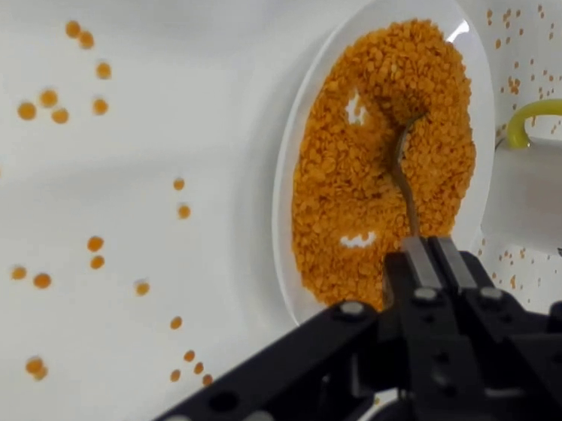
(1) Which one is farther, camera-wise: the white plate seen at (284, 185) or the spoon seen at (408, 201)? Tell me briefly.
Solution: The spoon is the more distant one.
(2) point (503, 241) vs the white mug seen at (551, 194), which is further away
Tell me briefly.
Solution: Point (503, 241) sits farther back.
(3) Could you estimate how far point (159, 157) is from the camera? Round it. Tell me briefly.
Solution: Roughly 7 inches.
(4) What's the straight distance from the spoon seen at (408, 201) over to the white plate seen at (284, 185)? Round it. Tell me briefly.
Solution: My estimate is 3 inches.
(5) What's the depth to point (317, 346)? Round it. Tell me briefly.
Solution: Estimated at 4 inches.
